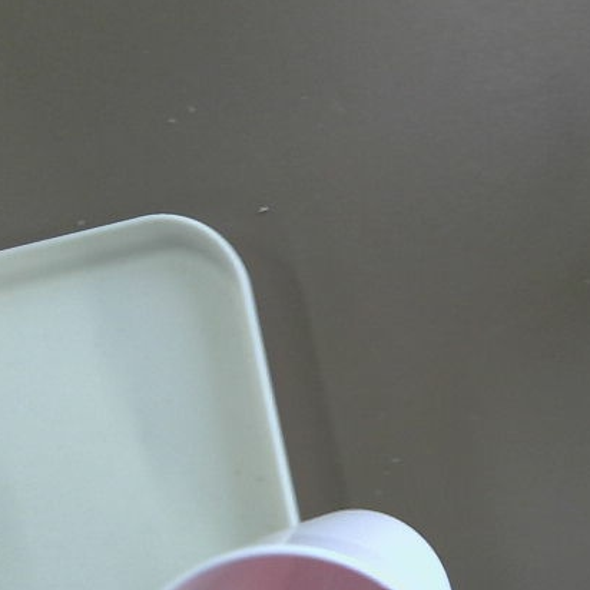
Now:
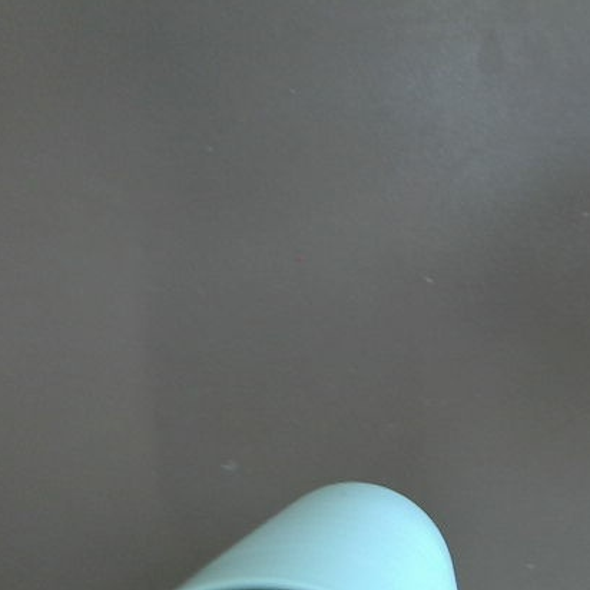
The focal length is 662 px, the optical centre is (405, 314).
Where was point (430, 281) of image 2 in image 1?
out of view
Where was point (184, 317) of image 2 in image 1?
out of view
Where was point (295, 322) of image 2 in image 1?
out of view
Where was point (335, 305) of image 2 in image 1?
out of view
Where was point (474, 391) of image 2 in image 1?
out of view
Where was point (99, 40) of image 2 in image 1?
out of view
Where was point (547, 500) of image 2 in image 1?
out of view
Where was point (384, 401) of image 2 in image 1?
out of view
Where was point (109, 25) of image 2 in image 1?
out of view
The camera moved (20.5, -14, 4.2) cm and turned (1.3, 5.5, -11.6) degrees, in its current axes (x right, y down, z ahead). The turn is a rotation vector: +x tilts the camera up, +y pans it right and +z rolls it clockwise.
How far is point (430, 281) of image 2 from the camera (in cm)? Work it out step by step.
Same point in image 1: out of view, so can't triangulate
Estimated depth ≈ 22.9 cm
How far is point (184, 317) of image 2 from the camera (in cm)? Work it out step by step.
Same point in image 1: out of view, so can't triangulate
Estimated depth ≈ 22.6 cm
